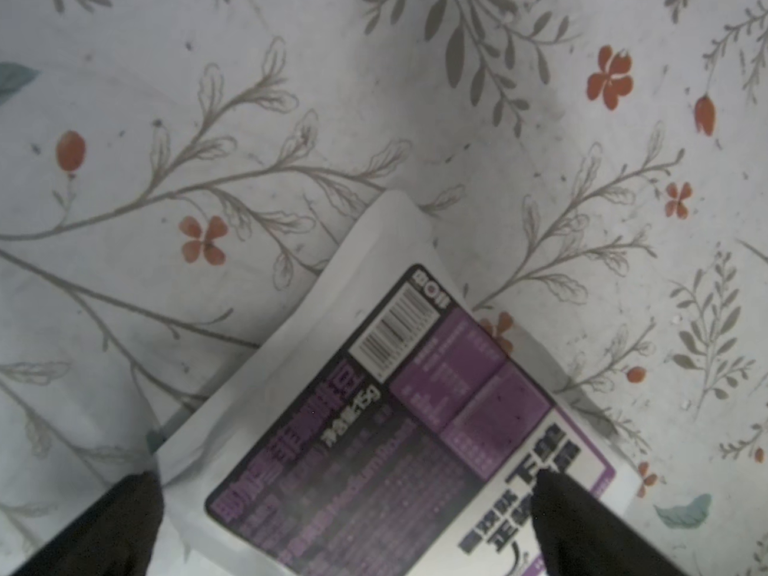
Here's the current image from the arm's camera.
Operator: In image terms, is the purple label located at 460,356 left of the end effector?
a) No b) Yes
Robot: a)
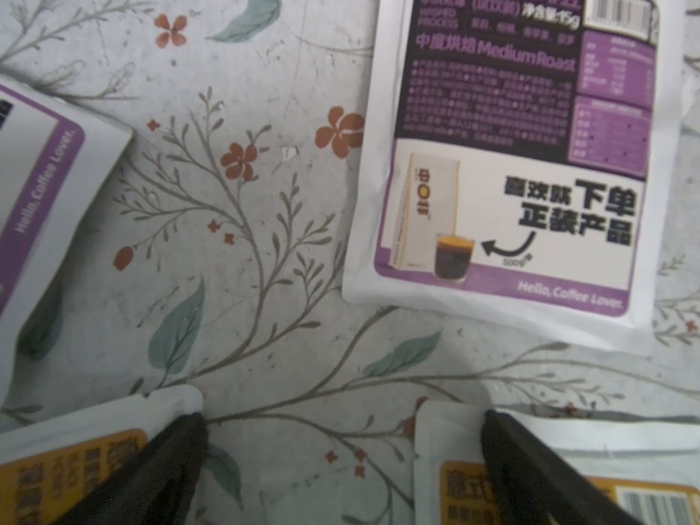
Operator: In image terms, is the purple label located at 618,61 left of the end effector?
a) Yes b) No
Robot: b)
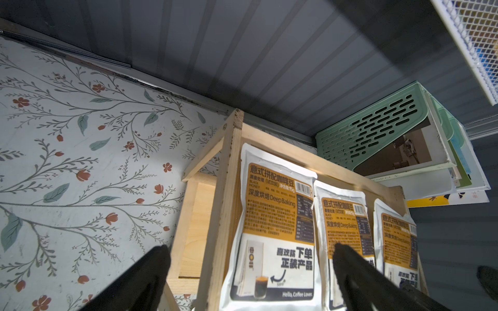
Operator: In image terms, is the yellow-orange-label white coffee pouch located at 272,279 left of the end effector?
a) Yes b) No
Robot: b)
